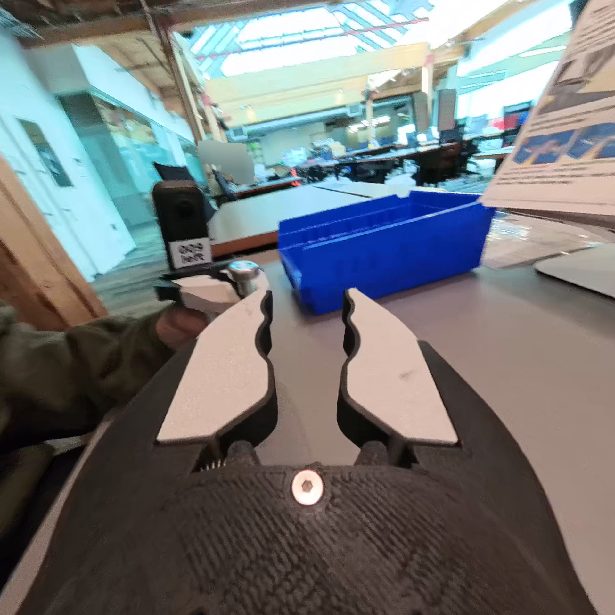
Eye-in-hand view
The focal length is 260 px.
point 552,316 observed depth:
279 millimeters
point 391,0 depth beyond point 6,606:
3768 millimeters
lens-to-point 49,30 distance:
3321 millimeters
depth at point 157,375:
79 millimeters
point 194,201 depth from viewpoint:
249 millimeters
